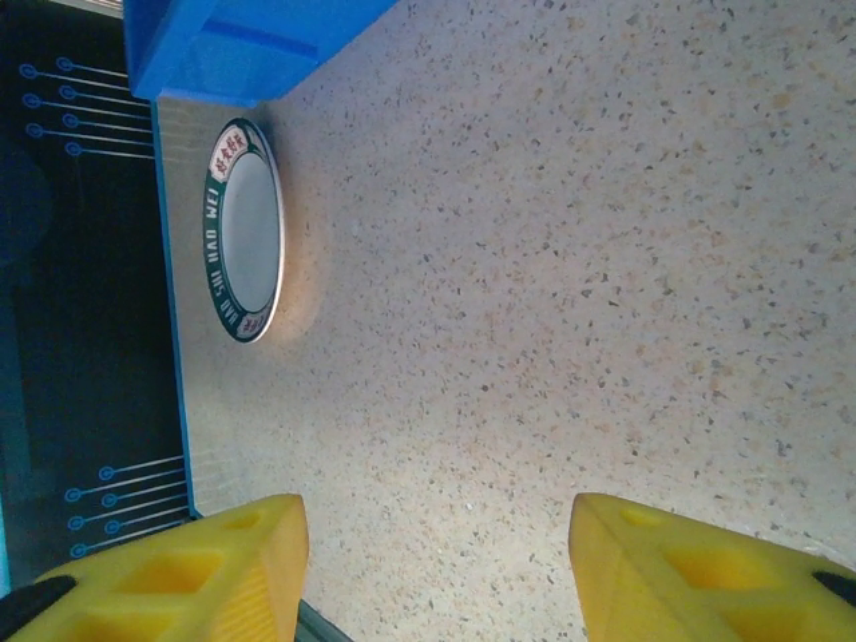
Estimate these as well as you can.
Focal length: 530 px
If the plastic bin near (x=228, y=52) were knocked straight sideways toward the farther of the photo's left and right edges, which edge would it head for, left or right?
right
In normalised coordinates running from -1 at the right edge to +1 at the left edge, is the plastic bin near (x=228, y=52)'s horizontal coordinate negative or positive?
positive
